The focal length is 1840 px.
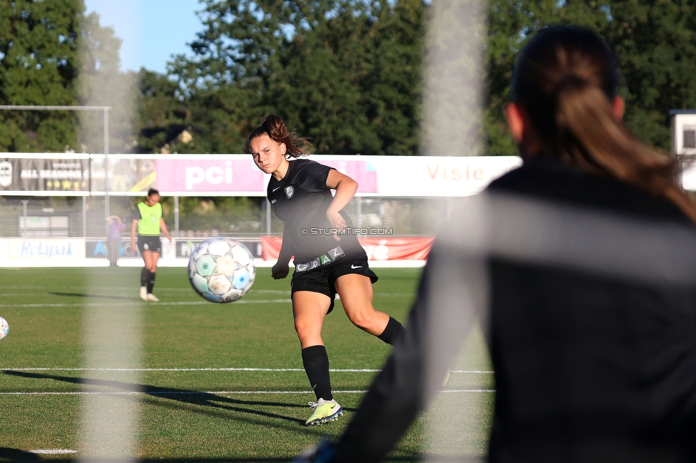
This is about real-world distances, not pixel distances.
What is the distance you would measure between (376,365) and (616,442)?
14444mm

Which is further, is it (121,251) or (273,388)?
(121,251)

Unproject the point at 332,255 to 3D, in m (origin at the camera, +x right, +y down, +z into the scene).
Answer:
(-0.10, 0.15, 11.79)

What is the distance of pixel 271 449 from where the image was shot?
9.98m

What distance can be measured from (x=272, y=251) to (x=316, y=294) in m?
49.9

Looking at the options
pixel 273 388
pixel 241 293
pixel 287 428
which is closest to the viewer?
pixel 287 428

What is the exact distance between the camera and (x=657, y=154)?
10.1 feet

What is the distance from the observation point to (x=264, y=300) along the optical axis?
1378 inches

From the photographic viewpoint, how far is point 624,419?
9.87 ft

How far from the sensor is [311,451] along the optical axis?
10.8 ft

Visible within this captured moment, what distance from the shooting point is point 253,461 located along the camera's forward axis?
941 centimetres

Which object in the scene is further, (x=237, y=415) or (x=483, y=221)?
(x=237, y=415)

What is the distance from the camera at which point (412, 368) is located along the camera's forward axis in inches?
124

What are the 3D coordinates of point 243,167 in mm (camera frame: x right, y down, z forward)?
(-3536, -2185, 62375)

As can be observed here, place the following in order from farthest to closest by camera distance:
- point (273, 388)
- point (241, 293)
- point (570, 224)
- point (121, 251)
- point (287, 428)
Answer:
point (121, 251), point (241, 293), point (273, 388), point (287, 428), point (570, 224)

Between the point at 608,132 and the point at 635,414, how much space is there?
0.47 m

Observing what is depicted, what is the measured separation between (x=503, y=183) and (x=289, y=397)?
1063 centimetres

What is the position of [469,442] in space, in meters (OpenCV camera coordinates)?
(0.68, 1.18, 10.31)

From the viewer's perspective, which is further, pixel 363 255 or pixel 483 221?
pixel 363 255

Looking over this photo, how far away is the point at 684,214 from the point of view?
308 cm

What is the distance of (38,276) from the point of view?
49.3 m

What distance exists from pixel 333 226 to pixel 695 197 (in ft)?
25.4

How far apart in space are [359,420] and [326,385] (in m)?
8.38
